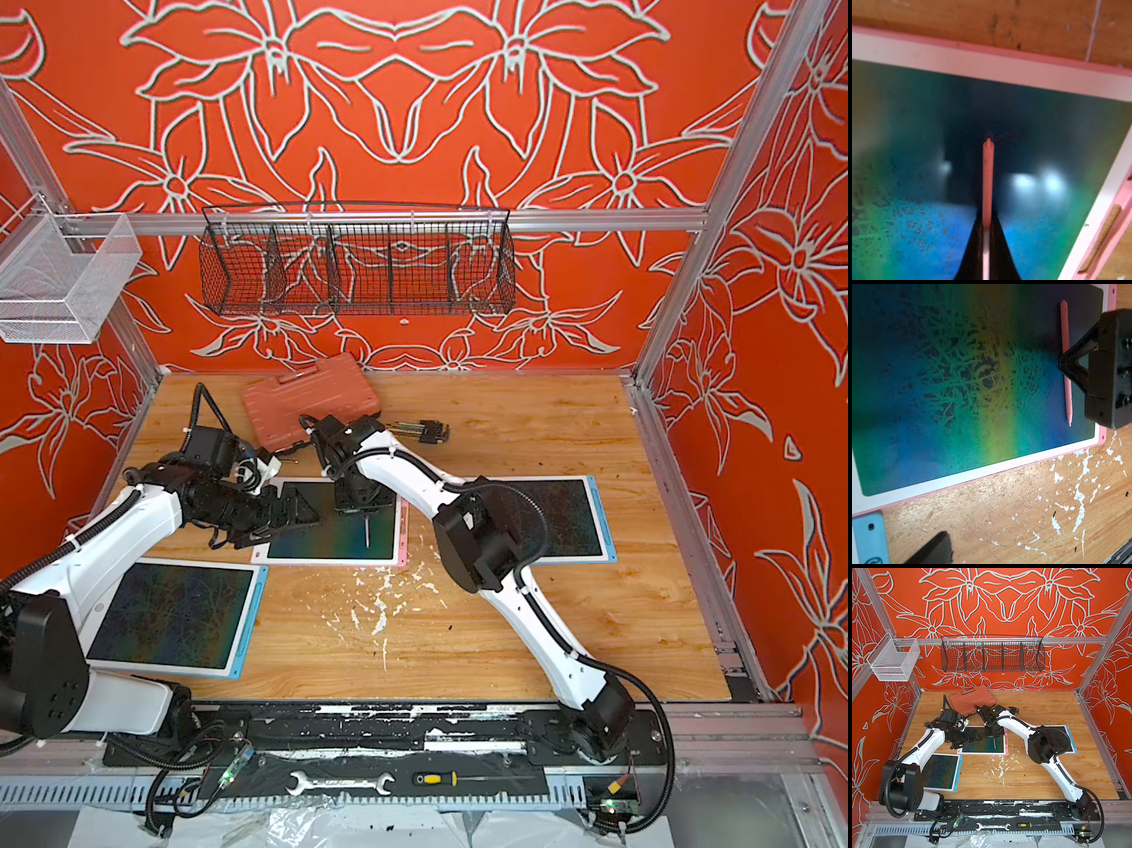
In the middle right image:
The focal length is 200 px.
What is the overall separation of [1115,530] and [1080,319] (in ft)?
1.076

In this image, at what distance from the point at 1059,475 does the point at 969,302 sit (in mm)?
188

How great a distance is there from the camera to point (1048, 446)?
214mm

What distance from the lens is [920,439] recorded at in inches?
6.67

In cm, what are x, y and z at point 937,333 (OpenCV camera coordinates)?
(-3.6, -6.1, 16.1)

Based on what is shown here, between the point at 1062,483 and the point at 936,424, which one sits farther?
the point at 1062,483

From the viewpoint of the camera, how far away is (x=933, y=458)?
175mm

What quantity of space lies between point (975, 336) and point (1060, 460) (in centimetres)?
15.3

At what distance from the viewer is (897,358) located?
15.6 cm

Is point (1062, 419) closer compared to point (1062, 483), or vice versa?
point (1062, 419)

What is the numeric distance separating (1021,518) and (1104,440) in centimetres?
14.9

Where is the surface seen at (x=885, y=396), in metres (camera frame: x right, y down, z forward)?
(-0.067, -0.017, 0.158)

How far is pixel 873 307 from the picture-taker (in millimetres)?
148

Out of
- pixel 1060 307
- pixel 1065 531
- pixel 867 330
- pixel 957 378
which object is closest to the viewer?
pixel 867 330

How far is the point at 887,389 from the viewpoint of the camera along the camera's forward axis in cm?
15.8

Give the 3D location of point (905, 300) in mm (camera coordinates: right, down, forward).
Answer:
(-52, -75, 152)

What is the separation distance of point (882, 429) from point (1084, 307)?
215 millimetres

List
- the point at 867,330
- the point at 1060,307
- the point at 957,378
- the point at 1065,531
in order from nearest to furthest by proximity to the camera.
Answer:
the point at 867,330 → the point at 957,378 → the point at 1060,307 → the point at 1065,531

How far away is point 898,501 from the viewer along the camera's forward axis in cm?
17.2

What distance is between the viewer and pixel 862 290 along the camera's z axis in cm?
14.5

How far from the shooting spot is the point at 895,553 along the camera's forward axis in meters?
0.180

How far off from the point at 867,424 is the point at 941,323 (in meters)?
0.081

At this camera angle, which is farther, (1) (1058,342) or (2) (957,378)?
(1) (1058,342)
